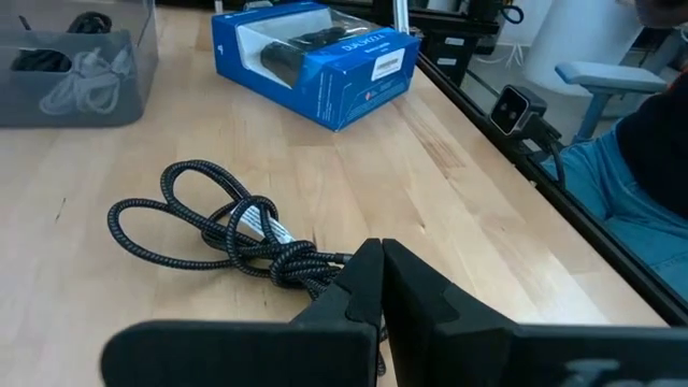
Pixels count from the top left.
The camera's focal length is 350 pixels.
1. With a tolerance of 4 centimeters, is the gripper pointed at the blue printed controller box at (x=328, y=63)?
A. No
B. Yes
A
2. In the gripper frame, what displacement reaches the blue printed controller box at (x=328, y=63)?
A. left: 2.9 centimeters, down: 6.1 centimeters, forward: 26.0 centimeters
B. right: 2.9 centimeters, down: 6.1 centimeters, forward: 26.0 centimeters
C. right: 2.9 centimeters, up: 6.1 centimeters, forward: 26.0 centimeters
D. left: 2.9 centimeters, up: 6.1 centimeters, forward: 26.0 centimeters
D
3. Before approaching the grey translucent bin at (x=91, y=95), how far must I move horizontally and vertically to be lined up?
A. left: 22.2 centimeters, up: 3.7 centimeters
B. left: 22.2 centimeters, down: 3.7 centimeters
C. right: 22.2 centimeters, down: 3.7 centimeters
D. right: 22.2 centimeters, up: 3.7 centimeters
A
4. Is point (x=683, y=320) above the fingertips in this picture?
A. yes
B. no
B
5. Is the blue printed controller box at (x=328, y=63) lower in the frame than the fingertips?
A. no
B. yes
A
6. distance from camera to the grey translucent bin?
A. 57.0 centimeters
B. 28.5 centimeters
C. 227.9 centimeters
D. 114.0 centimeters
B
